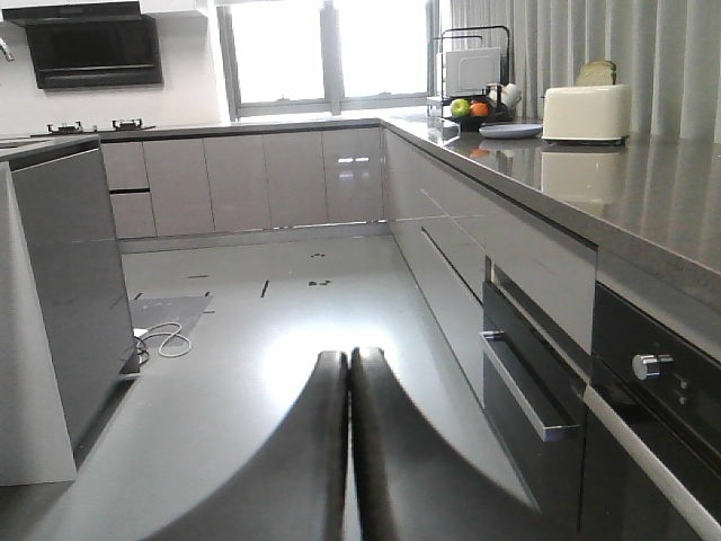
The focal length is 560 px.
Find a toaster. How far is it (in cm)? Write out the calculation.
Position in the image: (585, 112)
Edges: (543, 112), (629, 112)
Size in pixels = 629 - 543 = 86 px
Real size ≈ 22.6 cm
Distance = focal length * real size / size in pixels = 560 * 22.6 / 86 = 147.2 cm
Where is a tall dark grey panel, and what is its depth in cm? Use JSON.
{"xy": [68, 292], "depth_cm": 164.5}
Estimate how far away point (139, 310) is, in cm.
282.3
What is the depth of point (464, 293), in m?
1.766
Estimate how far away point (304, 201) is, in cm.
387.4
